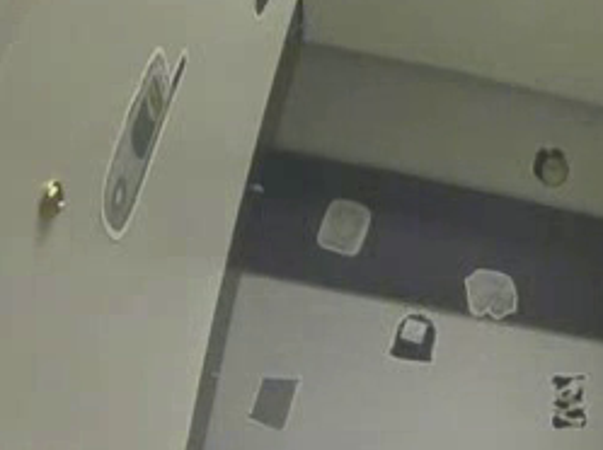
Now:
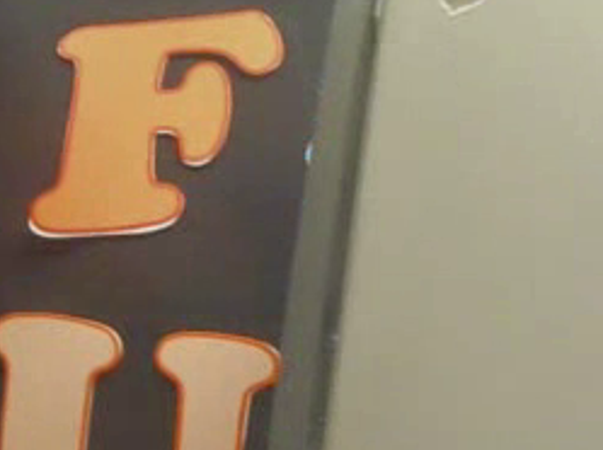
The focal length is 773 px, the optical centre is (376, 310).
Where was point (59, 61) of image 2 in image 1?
out of view
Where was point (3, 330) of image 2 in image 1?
out of view
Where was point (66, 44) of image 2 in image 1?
out of view
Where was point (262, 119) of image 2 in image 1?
hidden
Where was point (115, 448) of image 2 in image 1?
hidden
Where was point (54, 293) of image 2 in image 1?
out of view
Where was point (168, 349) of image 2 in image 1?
hidden
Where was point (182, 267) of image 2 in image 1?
hidden
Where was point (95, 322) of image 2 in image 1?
hidden
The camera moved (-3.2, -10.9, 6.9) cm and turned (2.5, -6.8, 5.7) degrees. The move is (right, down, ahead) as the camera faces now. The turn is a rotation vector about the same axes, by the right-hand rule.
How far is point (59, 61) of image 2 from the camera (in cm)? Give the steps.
Same point in image 1: out of view, so can't triangulate
Estimated depth ≈ 82.9 cm
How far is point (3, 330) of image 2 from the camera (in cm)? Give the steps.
Same point in image 1: out of view, so can't triangulate
Estimated depth ≈ 77.6 cm
